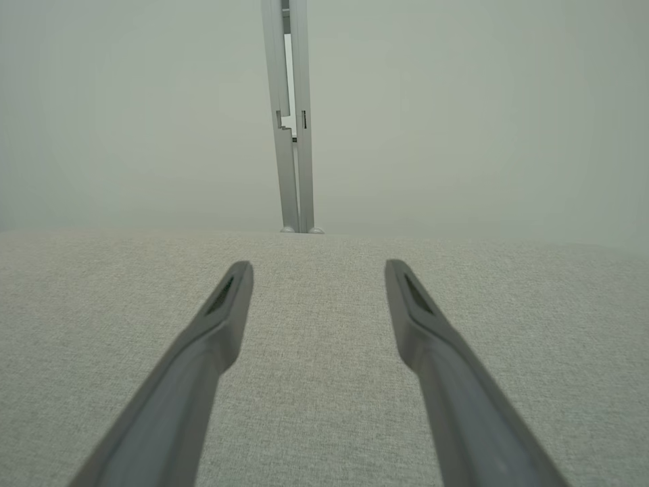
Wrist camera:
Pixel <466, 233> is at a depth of 75.3cm.
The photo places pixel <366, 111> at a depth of 65.9cm.
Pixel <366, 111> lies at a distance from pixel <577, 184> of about 44.4cm.
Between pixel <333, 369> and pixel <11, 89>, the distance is 98.2cm.
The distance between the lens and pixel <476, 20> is 57.1cm.
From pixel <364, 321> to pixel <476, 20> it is 57.2cm.
